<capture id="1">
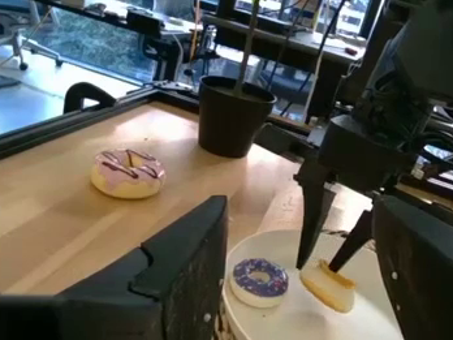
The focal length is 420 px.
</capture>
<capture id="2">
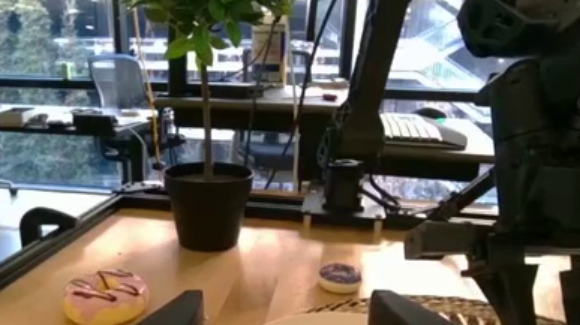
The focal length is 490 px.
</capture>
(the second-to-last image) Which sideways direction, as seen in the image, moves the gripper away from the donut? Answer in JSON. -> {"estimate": "right"}
